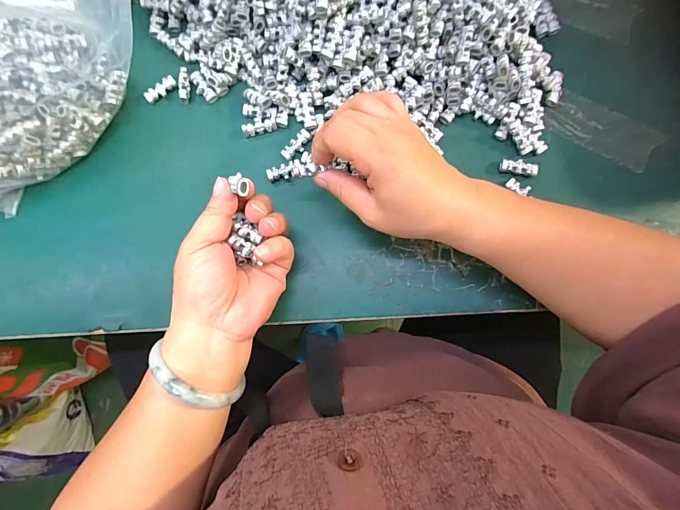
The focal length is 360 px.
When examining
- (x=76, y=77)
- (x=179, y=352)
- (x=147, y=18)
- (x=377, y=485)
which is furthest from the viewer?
(x=147, y=18)

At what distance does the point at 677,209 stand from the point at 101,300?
494mm

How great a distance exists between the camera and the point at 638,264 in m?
0.232

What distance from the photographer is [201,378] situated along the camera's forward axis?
0.762 feet

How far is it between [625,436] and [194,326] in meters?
0.275

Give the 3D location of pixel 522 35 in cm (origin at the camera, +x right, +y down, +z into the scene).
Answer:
(14.8, -17.8, 29.3)

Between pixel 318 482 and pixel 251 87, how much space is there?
30.6 cm

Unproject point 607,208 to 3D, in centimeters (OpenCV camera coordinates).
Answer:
(23.4, -4.1, 31.6)

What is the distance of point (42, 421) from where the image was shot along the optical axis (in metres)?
0.800

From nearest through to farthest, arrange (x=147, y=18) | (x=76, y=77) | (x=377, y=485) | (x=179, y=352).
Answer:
(x=377, y=485) → (x=179, y=352) → (x=76, y=77) → (x=147, y=18)

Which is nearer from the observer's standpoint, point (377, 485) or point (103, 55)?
point (377, 485)

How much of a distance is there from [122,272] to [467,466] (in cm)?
28.9

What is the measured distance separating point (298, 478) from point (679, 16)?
0.495 metres

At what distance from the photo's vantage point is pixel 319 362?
1.044 feet

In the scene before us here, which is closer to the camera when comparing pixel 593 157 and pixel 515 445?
pixel 515 445

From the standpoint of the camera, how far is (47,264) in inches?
12.03

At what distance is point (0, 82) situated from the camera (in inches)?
10.85

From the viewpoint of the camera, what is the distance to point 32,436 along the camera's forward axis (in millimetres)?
792

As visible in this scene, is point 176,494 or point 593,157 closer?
point 176,494

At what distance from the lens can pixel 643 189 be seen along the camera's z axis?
0.315 metres

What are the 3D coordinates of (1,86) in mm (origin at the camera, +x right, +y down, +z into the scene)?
(-258, -129, 276)

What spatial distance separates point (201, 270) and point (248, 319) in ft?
0.145

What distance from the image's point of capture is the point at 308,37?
0.299 m
